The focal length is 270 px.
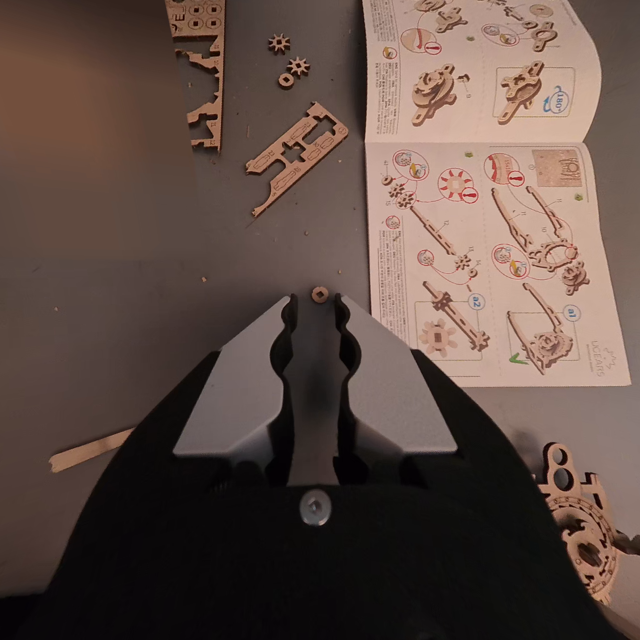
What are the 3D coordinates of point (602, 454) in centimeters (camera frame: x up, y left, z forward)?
(-7.2, -15.1, 14.4)

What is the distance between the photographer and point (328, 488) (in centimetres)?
5.3

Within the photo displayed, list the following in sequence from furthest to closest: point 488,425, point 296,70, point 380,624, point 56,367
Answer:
point 296,70 → point 56,367 → point 488,425 → point 380,624

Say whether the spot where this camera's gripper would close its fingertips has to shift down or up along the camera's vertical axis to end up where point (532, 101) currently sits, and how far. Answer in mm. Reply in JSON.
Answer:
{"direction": "up", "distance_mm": 122}

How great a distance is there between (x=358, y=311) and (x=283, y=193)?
9.8cm

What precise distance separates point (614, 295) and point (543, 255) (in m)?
0.046

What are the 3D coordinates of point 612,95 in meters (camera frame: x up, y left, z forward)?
(0.151, -0.197, 0.181)

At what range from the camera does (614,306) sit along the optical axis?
15.7 centimetres

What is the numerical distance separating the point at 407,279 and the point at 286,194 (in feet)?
0.301

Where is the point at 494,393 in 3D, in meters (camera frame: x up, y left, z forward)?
(-0.041, -0.097, 0.149)

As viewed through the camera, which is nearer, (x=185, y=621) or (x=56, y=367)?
(x=185, y=621)

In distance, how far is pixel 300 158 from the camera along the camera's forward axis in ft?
0.565

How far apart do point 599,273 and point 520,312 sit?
0.055m

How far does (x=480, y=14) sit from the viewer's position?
0.583 feet

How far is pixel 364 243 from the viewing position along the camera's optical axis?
6.45 inches

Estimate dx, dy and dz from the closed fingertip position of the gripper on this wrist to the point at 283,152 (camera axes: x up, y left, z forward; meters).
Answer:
(0.093, 0.022, 0.018)

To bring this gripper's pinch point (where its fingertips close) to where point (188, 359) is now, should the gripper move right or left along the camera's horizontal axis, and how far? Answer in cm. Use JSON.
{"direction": "left", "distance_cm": 7.2}

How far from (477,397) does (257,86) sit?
24.0 centimetres

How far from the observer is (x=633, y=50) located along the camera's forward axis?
187 millimetres

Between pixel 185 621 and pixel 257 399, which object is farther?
pixel 257 399

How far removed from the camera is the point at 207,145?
164mm

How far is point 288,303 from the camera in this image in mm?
123

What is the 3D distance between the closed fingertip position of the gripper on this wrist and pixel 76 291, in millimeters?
140

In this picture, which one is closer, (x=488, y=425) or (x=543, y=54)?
(x=488, y=425)

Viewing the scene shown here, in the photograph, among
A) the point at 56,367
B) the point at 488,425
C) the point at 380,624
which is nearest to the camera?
the point at 380,624

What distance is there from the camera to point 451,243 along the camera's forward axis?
16.3 cm

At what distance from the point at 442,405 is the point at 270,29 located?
0.262 metres
